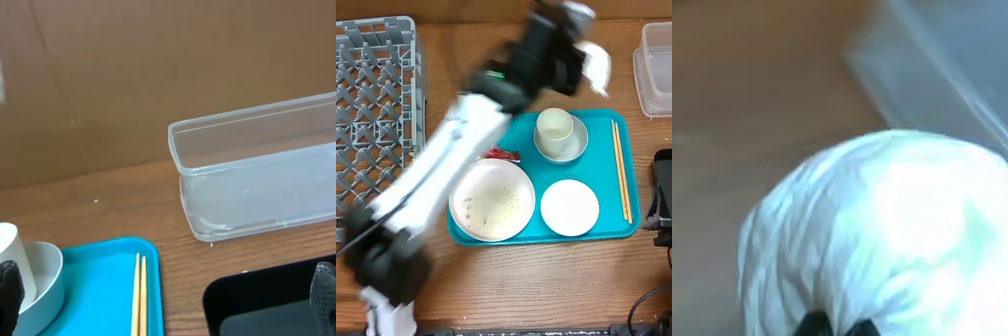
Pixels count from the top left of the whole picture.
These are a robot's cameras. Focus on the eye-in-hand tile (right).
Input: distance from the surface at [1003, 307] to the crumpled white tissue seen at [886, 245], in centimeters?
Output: I'd say 2.6 cm.
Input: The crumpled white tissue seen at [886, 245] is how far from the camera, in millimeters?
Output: Its depth is about 90 mm.
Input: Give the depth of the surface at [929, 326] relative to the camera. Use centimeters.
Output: Depth: 9.3 cm.
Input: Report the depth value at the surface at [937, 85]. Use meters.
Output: Roughly 0.373 m from the viewpoint.
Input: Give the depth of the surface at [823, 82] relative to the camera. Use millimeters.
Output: It's roughly 447 mm from the lens.
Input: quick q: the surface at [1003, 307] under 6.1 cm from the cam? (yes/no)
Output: no
